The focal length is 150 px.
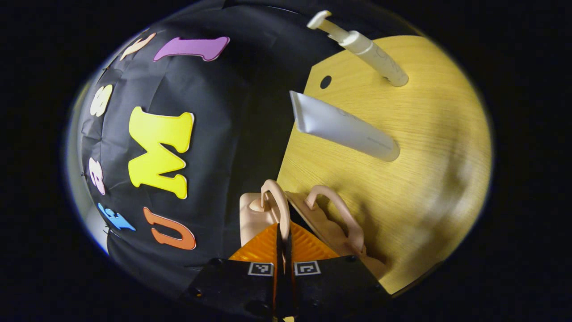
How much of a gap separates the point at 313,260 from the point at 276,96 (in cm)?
47.5

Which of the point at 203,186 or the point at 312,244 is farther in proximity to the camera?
the point at 203,186

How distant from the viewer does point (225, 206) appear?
0.465m

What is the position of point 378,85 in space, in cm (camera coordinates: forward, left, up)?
(17.8, -16.8, 15.9)

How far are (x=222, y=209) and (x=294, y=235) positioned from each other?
0.449 meters

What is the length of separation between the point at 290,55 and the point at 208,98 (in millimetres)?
318

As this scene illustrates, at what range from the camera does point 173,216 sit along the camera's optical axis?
0.413 m

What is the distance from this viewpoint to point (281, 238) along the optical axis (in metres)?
0.108

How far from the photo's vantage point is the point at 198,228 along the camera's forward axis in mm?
458

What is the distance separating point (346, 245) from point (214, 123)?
0.446 m

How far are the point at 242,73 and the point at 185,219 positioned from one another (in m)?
0.656

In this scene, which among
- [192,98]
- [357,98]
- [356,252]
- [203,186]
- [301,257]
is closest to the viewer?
[301,257]

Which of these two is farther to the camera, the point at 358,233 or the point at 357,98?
the point at 357,98

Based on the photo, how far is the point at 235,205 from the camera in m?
0.477

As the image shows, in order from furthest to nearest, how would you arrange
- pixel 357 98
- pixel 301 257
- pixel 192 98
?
pixel 192 98 → pixel 357 98 → pixel 301 257

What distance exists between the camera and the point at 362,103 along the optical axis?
8.51 inches

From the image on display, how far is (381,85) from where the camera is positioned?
0.171 meters

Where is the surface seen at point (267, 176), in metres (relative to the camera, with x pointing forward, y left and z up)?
(0.496, 0.063, -0.057)

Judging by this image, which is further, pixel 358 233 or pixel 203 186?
pixel 203 186

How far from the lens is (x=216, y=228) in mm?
482

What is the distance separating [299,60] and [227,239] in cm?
87.1

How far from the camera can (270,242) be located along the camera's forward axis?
0.097 meters

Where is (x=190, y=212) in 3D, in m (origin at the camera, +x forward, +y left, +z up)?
(0.429, 0.372, -0.222)
